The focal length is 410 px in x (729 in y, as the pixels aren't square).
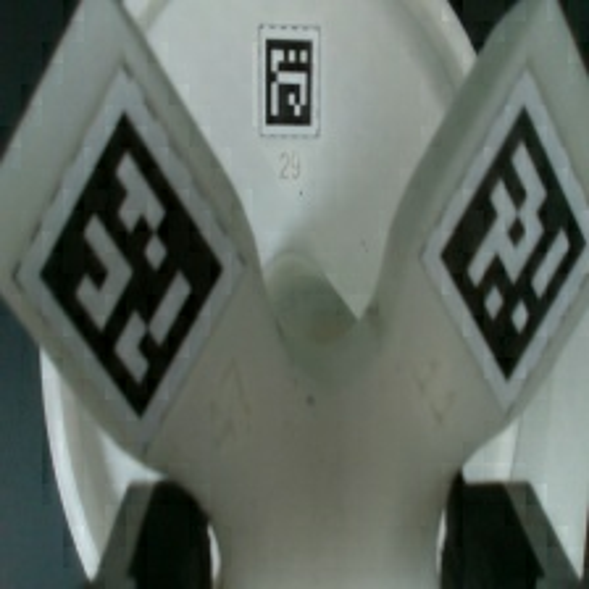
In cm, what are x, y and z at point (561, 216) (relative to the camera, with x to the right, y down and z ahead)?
(4.2, -0.7, 6.7)

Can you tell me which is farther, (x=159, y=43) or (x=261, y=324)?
(x=159, y=43)

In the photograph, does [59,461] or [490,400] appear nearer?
[490,400]

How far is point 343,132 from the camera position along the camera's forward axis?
18.1cm

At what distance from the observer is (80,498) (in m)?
0.177

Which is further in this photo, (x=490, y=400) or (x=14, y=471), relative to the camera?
(x=14, y=471)

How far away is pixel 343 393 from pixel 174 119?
0.117 ft

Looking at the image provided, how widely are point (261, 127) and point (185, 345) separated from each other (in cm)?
12.3

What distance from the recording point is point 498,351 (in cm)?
6.9

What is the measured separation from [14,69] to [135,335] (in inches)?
6.24

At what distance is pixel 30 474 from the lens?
0.186 m

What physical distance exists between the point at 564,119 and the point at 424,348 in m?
0.029

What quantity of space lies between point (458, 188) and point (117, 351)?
5.4 centimetres

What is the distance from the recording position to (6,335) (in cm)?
18.2

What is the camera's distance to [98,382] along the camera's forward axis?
63 millimetres

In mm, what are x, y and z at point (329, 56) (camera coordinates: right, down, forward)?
(13, -56, 179)

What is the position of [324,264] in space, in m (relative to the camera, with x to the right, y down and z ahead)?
(0.012, -0.006, 0.185)

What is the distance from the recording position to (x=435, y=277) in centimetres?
6.6

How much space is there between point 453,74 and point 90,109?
16.3 cm

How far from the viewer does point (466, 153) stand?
0.064 metres

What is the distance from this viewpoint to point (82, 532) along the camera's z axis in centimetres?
17.7
